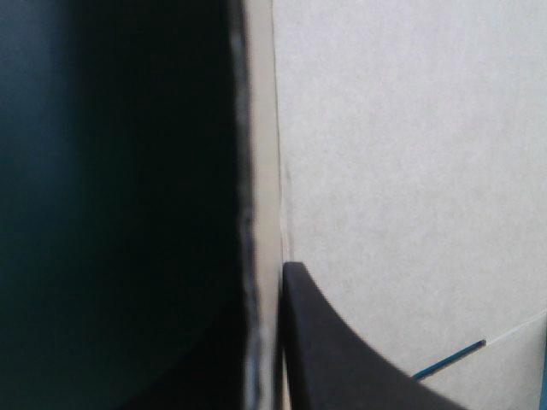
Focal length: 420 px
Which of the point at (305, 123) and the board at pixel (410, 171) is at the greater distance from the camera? The board at pixel (410, 171).
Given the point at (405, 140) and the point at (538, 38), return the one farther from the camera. The point at (538, 38).
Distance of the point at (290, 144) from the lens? ~14.8 centimetres.
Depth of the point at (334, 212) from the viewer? ~16.3 centimetres.
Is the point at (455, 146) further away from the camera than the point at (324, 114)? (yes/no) Yes.
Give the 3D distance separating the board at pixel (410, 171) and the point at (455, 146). ~2.8 centimetres.
